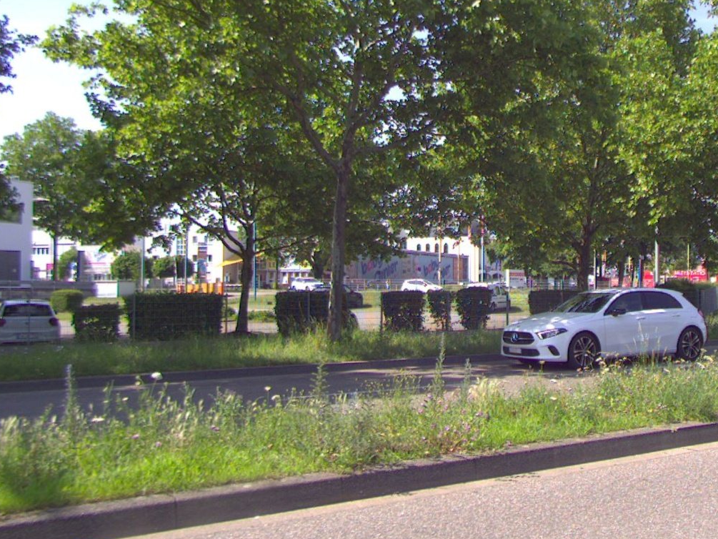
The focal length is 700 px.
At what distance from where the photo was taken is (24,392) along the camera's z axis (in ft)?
34.1

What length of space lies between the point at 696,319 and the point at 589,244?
2303 centimetres

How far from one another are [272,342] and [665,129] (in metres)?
14.0

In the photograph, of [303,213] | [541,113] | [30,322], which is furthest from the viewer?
[303,213]

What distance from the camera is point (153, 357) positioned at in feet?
40.3

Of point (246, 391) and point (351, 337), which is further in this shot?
point (351, 337)

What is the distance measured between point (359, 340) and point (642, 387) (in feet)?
25.8

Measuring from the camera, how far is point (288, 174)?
2199cm

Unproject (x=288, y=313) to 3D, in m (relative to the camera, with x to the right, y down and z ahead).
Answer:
(-2.12, 1.33, 22.66)

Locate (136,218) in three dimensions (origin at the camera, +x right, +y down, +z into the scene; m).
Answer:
(-7.07, -1.59, 23.89)

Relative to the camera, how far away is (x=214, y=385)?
10.5 metres

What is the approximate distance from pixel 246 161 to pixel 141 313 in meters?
5.46

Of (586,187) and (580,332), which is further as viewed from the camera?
(586,187)

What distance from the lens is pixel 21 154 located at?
76.5 m

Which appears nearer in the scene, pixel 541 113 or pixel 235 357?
pixel 235 357

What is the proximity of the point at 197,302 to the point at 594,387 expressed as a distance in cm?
1661

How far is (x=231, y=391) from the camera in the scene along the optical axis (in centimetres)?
980

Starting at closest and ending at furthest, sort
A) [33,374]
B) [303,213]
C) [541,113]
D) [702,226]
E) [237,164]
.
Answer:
[33,374], [541,113], [237,164], [303,213], [702,226]

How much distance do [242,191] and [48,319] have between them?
24.5 feet

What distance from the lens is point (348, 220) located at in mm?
27796

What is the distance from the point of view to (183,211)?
25.3 meters

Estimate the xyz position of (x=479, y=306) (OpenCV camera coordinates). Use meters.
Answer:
(4.39, 1.29, 25.18)

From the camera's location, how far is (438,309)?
24665mm
